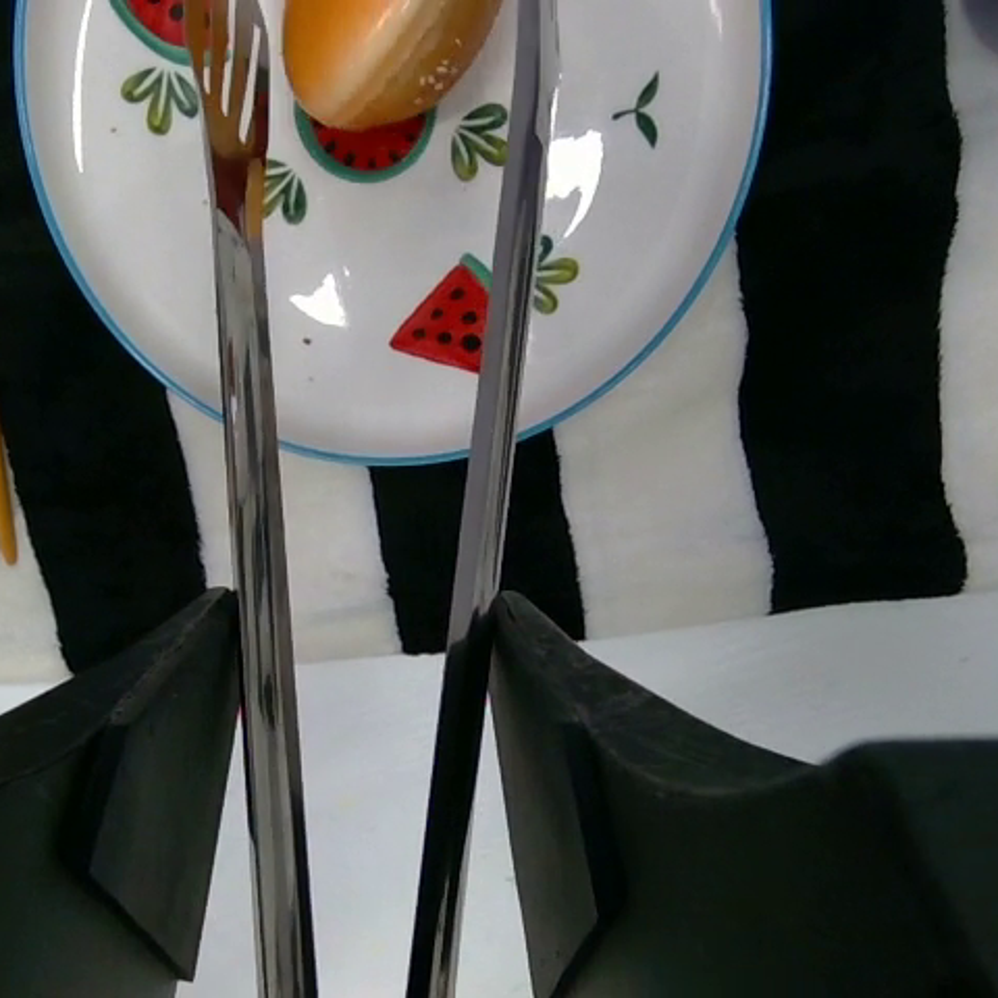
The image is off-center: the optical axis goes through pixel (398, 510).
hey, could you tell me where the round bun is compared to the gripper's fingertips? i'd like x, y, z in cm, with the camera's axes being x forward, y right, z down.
(5.0, 0.0, -12.7)
